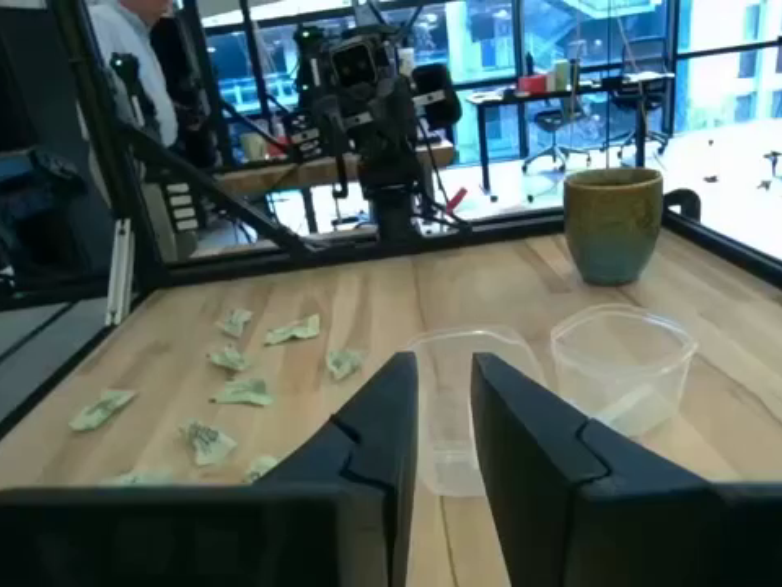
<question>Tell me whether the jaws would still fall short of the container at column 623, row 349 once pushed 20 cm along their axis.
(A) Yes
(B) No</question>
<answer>A</answer>
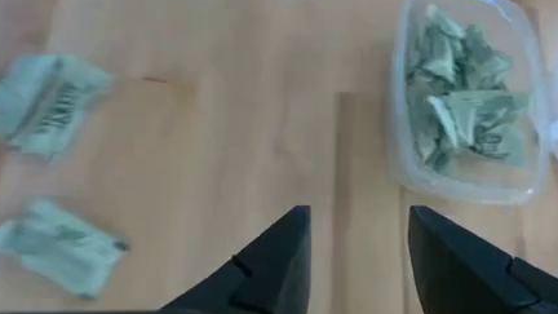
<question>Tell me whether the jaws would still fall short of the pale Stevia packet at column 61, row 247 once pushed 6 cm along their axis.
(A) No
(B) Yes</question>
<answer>B</answer>
